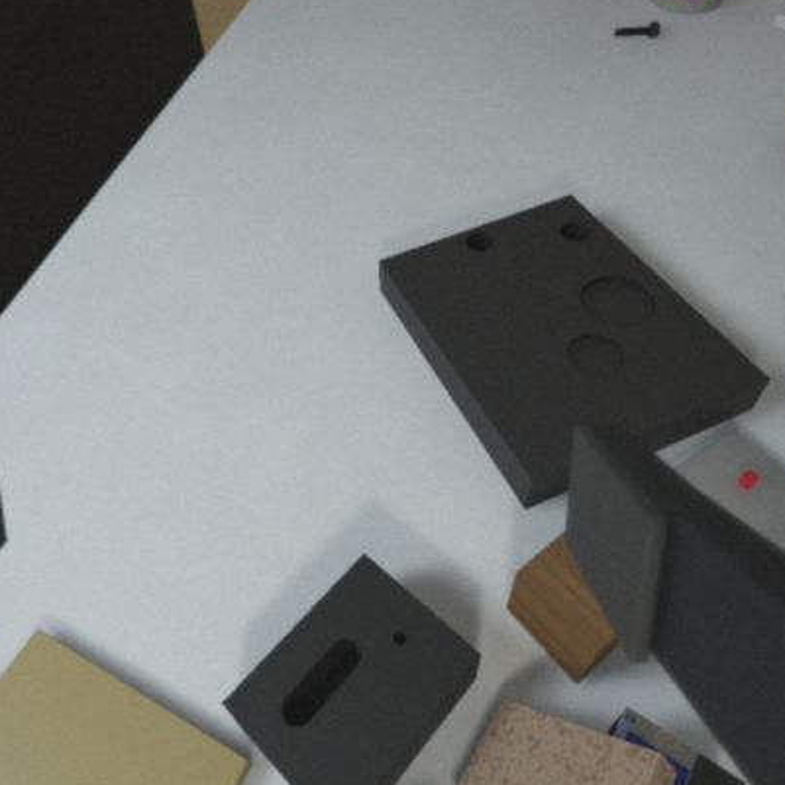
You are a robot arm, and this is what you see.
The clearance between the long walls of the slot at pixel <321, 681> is 1.3 cm.
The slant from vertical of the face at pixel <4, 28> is 0 deg.
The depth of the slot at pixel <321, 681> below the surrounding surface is 1.4 cm.
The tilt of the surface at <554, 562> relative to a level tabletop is 0 deg.
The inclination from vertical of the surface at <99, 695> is 90 deg.
